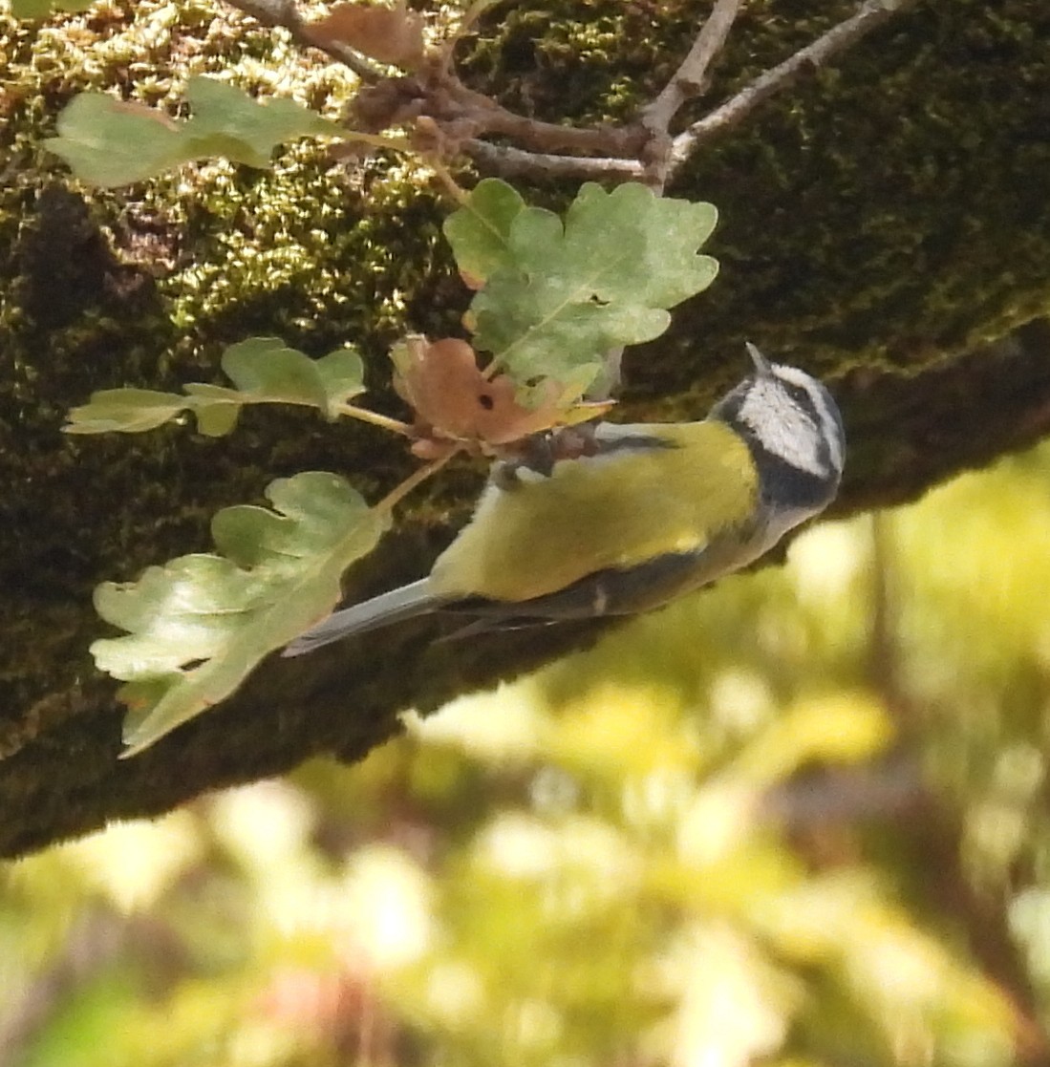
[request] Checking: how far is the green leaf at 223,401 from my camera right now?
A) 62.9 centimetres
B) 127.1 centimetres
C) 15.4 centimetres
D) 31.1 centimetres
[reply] D
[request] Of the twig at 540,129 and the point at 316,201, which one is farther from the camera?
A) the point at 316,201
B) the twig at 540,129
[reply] A
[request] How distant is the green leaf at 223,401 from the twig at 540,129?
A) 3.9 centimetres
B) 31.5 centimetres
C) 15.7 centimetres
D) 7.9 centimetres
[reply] D
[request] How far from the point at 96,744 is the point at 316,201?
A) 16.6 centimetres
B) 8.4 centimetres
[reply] A
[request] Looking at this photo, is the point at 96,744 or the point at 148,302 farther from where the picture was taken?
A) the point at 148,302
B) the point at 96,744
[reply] B
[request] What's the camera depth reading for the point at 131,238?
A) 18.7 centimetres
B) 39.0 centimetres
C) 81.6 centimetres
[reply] B
